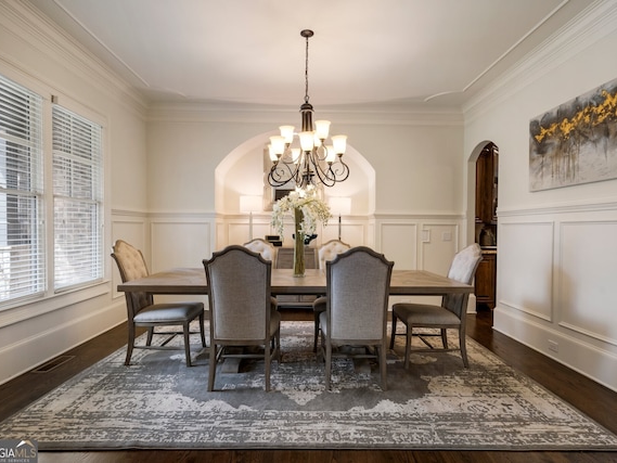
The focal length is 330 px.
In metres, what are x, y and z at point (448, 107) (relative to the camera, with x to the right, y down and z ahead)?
(1.96, -1.72, 4.52)

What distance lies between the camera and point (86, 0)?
243 cm

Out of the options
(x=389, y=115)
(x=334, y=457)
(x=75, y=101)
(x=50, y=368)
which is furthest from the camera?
(x=389, y=115)

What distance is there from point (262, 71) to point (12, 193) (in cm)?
246

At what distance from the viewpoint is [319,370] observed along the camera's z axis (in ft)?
8.54

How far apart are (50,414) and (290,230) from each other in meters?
3.67

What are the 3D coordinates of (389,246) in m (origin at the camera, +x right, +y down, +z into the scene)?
(1.18, 0.22, 4.70)

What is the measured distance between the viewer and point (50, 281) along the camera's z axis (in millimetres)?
2856

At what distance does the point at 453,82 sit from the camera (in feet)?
12.4

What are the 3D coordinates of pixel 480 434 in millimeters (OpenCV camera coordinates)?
(957, 1123, 1789)

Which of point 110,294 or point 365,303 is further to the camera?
point 110,294

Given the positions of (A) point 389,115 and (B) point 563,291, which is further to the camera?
(A) point 389,115

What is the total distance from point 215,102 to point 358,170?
240 cm

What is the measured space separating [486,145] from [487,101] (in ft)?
2.78

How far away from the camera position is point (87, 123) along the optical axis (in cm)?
343

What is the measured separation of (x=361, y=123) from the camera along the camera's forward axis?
464cm

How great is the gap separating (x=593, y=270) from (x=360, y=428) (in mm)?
2179

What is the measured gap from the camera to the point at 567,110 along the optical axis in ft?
9.01

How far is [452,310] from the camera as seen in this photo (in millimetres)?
2827

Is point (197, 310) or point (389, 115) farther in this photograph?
point (389, 115)

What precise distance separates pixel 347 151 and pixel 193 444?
400 cm

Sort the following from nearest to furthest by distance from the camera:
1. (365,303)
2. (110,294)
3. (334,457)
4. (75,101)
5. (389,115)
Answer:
(334,457)
(365,303)
(75,101)
(110,294)
(389,115)

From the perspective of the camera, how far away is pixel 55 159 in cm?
301
